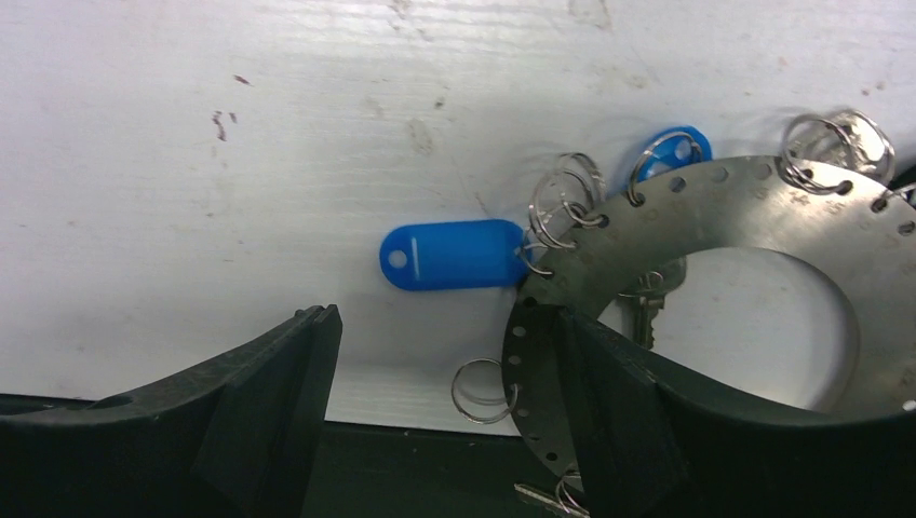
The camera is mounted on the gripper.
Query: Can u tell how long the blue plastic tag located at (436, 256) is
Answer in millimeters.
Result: ~44 mm
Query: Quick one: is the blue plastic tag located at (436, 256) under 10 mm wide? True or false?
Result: false
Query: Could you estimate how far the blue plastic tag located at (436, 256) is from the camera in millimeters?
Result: ~151 mm
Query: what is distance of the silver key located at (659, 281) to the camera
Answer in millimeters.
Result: ~149 mm
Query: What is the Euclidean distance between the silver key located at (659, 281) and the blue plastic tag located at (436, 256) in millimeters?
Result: ~71 mm
